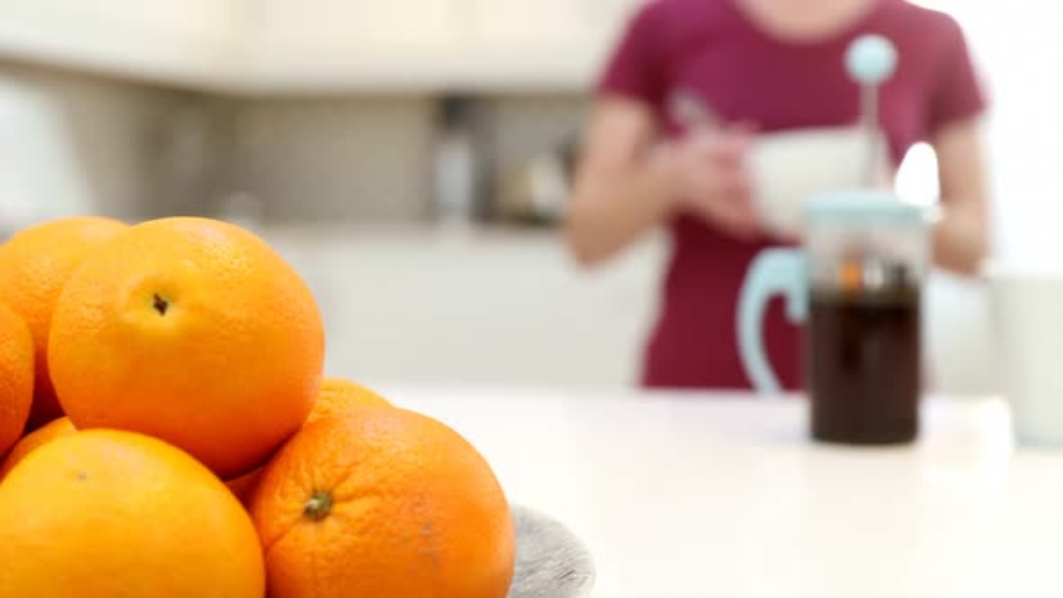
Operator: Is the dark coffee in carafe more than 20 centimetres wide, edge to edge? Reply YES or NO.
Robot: NO.
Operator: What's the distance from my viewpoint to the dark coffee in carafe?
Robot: Approx. 155 centimetres.
